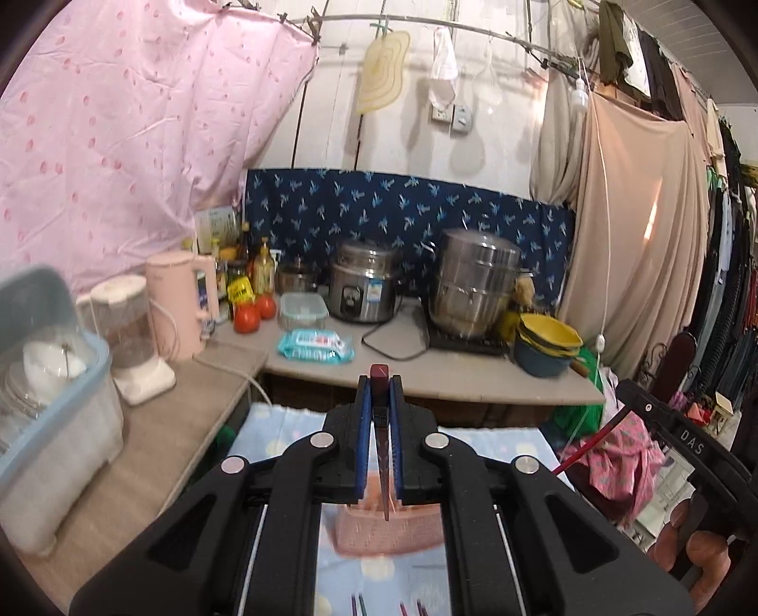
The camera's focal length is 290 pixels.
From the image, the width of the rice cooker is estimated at 216 millimeters.
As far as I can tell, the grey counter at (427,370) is 800 millimeters from the camera.
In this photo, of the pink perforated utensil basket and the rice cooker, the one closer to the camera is the pink perforated utensil basket.
